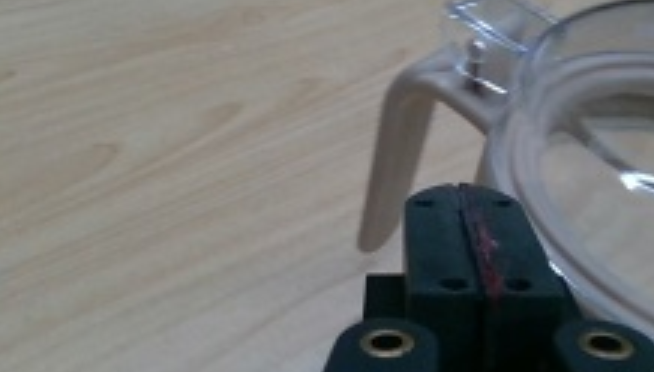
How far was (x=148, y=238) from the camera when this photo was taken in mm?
214

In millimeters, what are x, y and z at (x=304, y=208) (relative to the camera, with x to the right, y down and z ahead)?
(-7, 8, 226)

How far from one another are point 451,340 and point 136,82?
0.223 meters

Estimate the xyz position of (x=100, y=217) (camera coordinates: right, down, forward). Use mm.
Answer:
(-73, 10, 220)

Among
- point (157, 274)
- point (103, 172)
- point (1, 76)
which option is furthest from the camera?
point (1, 76)

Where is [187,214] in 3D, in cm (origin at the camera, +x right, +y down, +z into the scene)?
(-4.6, 1.0, 22.2)

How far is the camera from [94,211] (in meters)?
0.222

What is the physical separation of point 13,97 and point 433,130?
0.533 ft

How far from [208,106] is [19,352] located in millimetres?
117

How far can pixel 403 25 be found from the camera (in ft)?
1.040

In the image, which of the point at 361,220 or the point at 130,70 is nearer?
the point at 361,220

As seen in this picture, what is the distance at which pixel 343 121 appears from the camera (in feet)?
0.859

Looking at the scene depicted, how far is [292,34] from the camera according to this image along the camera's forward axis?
1.002 ft

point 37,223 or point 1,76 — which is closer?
point 37,223

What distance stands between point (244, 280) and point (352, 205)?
0.156ft

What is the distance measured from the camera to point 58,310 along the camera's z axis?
19.4 centimetres

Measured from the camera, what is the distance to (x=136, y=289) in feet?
0.655

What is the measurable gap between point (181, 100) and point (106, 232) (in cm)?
7.1

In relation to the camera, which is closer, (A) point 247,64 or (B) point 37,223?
(B) point 37,223

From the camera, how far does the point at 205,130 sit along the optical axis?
25.4 cm

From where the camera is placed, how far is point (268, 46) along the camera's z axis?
0.298 m

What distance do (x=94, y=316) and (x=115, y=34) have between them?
151 mm

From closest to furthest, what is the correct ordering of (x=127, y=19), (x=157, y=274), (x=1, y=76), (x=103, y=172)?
1. (x=157, y=274)
2. (x=103, y=172)
3. (x=1, y=76)
4. (x=127, y=19)
